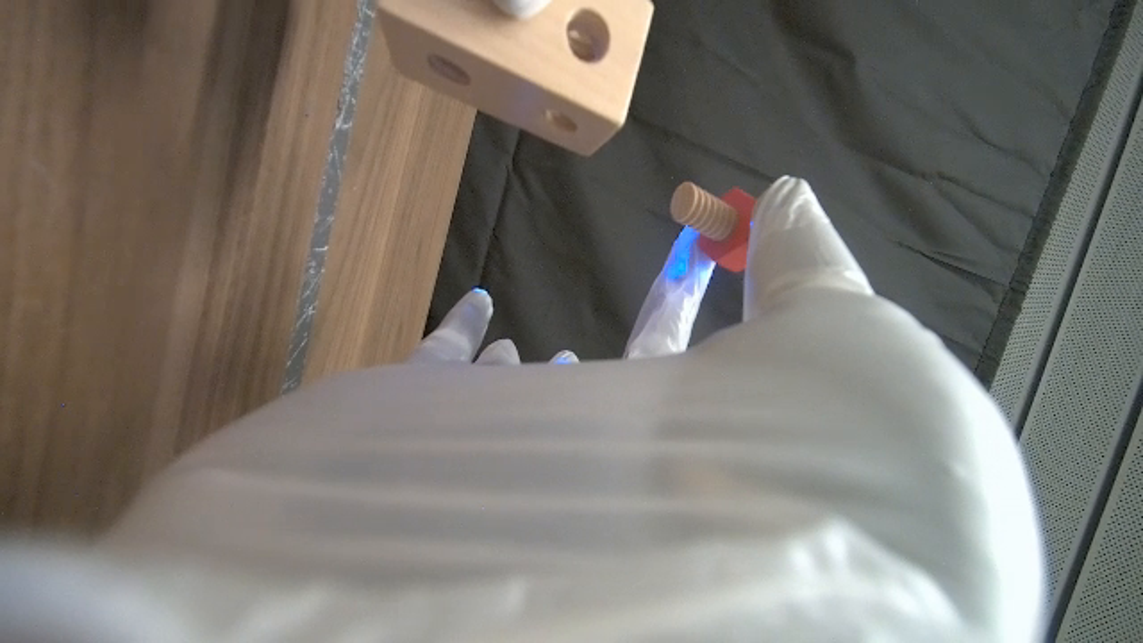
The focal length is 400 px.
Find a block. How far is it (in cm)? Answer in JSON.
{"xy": [520, 63], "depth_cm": 9.2}
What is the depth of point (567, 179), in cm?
49.7
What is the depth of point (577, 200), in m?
0.50
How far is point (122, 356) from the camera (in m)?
0.14
